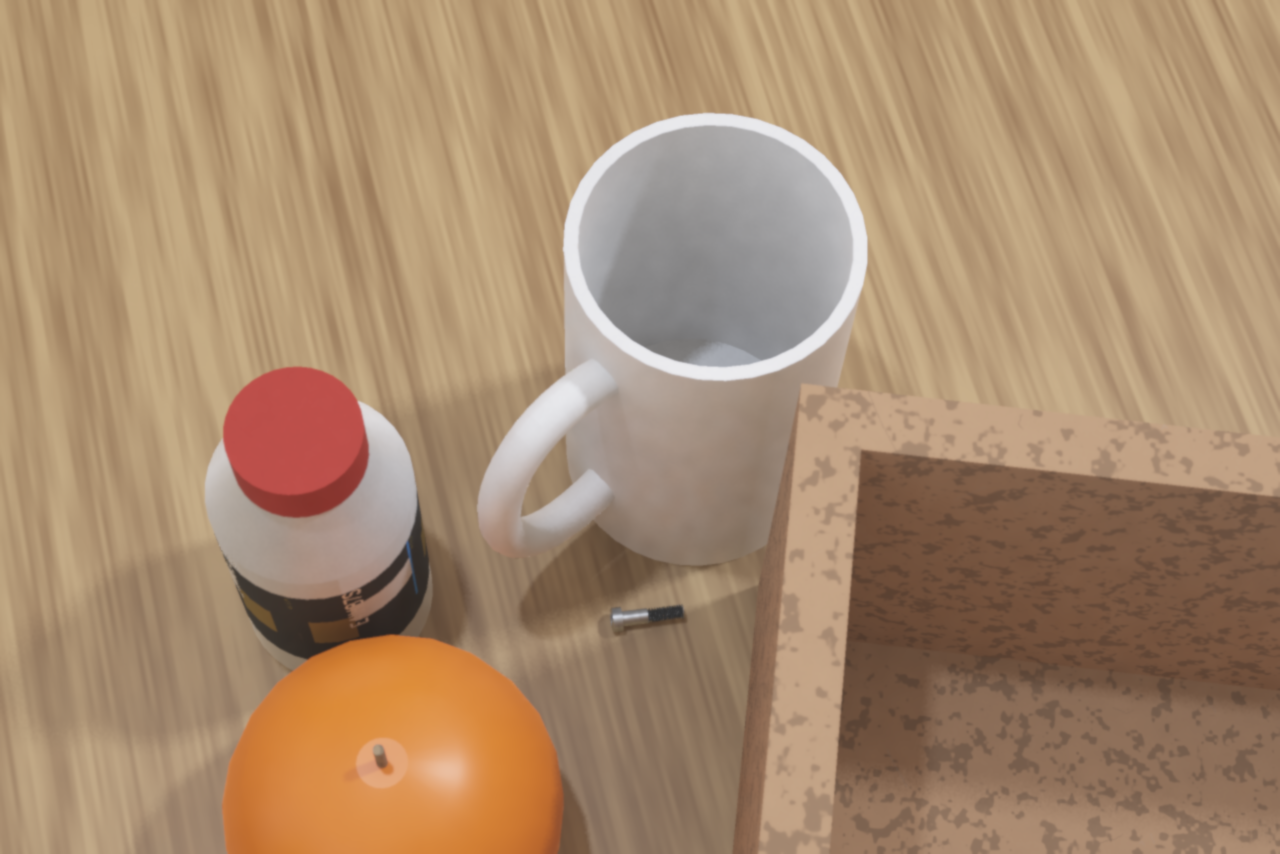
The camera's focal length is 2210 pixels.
Looking at the bolt at (643,616) and the bottle at (317,516), what sits nearer the lens is the bottle.
The distance from the camera to the mug at (698,289) comes out to 564 mm.
The spot at pixel (441,594) appears at a camera distance of 563 mm.
